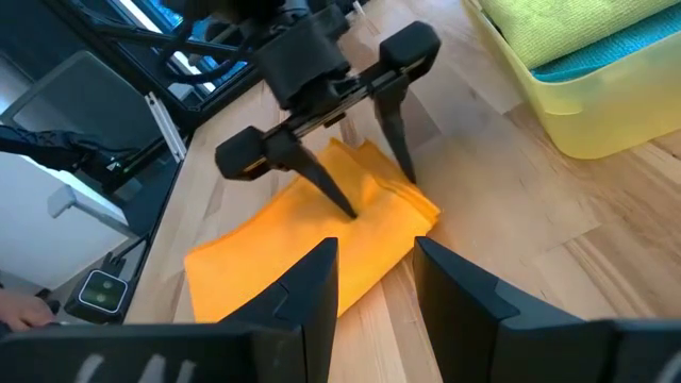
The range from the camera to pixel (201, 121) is 73.3 centimeters.
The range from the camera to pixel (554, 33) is 24.1 centimeters.
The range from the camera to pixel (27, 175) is 220.8 centimeters.
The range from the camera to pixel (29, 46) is 193.0 centimeters.
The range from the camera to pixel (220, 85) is 76.4 centimeters.
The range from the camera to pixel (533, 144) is 23.5 centimeters.
